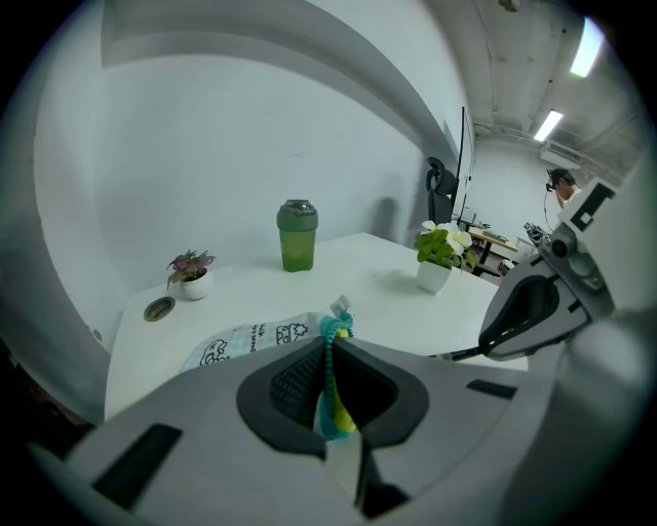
From where this photo was taken, how far away is the point at x=269, y=238, in centimeters? Answer: about 48.6cm
Which is further off, the point at x=447, y=271 or the point at x=409, y=330? Answer: the point at x=447, y=271
I need to know: is the point at x=197, y=162 nearer the camera than the point at x=414, y=181 is? Answer: yes
Quick one: depth of the point at x=252, y=292, in centimeters? Answer: about 27.3cm
How far back from the lens is the point at x=415, y=339, in centimeters? Answer: about 19.8cm
The point at x=252, y=292 to the point at x=269, y=238, how far, in centimeters? Answer: about 25.6cm
How far off is the point at x=414, y=181 from the point at x=447, y=271, in centimeters? Answer: about 106.0cm
